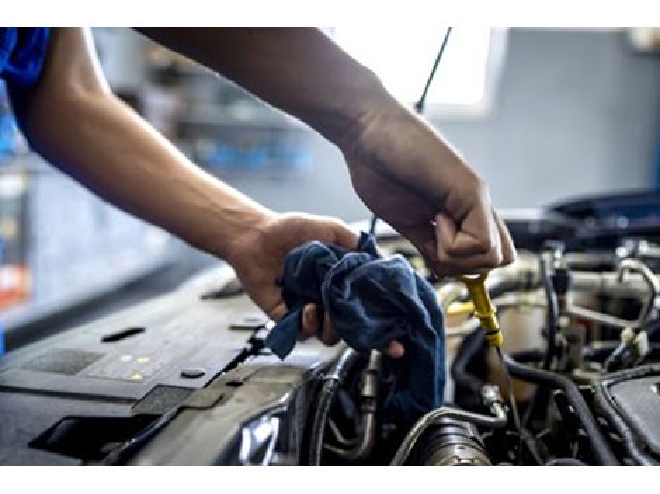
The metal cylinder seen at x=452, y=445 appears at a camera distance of 97.6 cm.
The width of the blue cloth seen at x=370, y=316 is 16.6 cm.
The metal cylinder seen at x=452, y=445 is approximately 6.4 cm in width.
